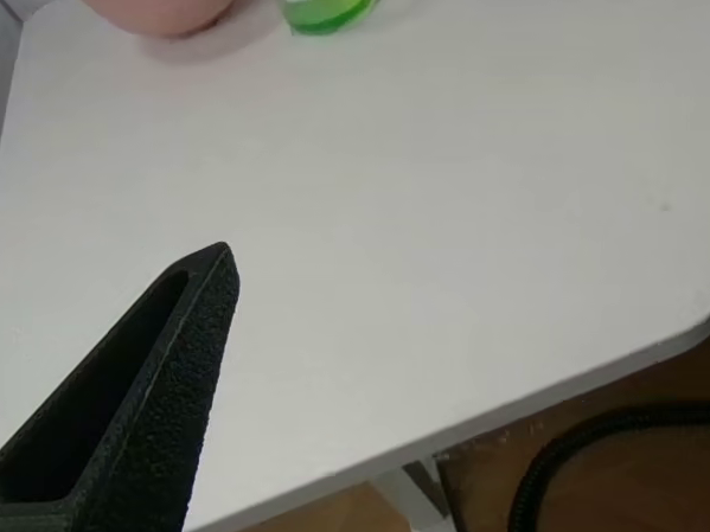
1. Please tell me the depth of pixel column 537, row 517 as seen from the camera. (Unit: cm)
approximately 111.4 cm
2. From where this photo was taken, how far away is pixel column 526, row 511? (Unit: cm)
approximately 111.6 cm
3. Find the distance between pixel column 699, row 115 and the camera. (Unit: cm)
approximately 40.6 cm
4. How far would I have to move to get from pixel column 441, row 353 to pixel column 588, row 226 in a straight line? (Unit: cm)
approximately 10.2 cm
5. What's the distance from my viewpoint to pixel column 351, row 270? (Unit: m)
approximately 0.430 m
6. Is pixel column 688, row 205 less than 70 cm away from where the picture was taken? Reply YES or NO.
YES
